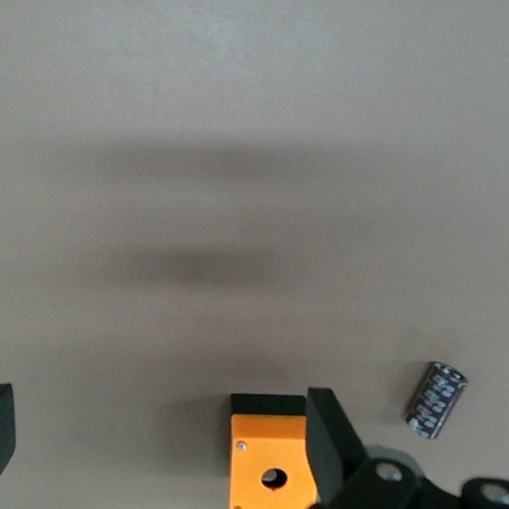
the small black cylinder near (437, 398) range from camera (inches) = 17.0
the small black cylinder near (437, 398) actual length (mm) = 66
